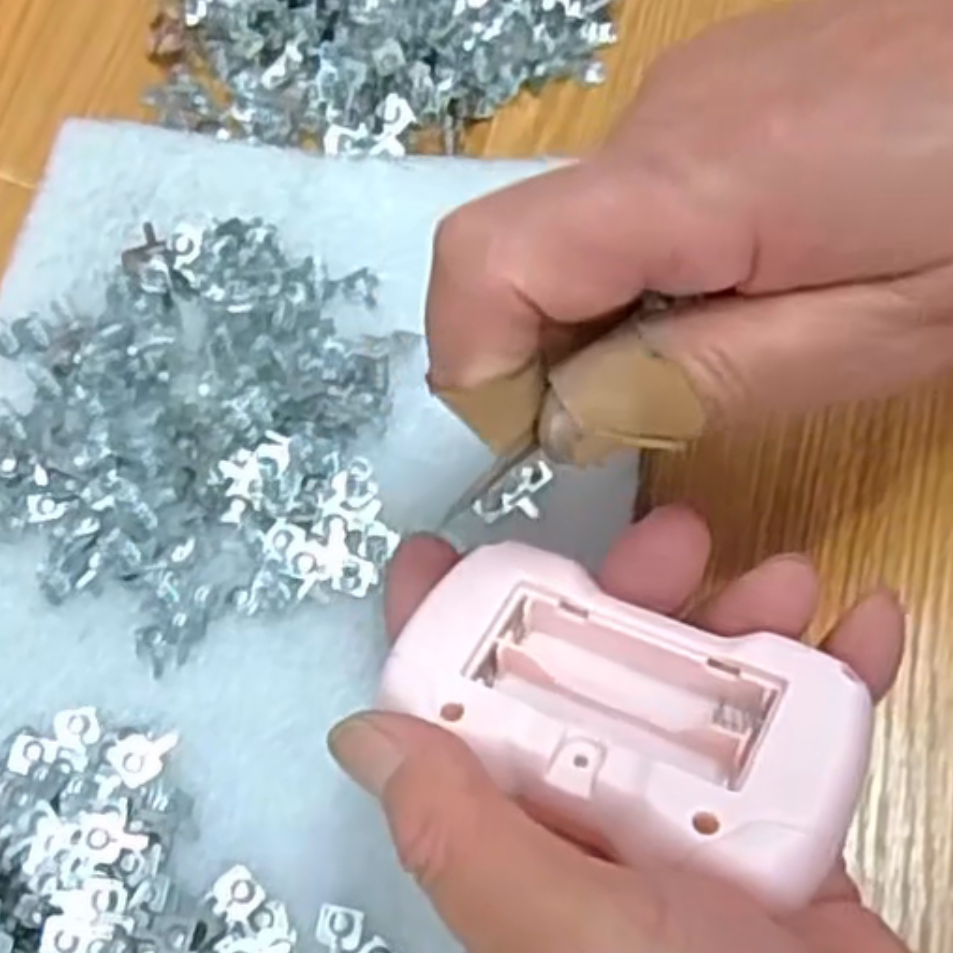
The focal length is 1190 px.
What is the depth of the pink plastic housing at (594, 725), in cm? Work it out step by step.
Endpoints: (397, 634), (857, 803)
Physical span ≈ 9.0 cm
Span in the image = √((857 - 397)² + (803 - 634)²) = 490 px
Depth = focal length × physical span / span in the image = 1190 × 9.0 / 490 = 21.9 cm
